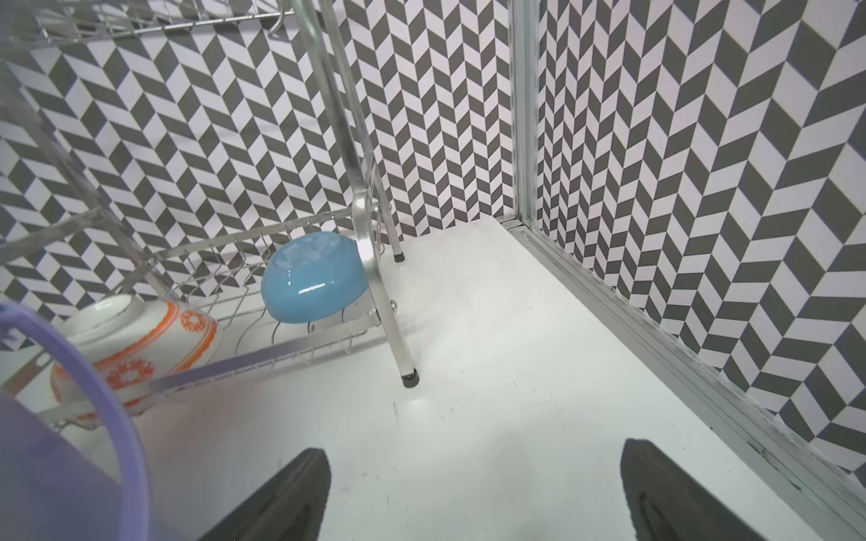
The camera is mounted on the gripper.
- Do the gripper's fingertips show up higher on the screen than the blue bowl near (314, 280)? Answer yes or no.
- no
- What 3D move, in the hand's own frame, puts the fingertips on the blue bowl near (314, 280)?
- left by 139 millimetres, then down by 38 millimetres, then forward by 195 millimetres
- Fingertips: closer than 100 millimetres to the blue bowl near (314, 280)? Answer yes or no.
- no
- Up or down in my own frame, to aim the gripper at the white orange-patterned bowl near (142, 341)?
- down
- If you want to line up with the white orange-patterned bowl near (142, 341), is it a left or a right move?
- left
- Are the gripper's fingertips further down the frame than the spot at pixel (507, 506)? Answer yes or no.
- no
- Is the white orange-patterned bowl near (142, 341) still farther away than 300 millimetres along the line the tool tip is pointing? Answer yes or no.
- no
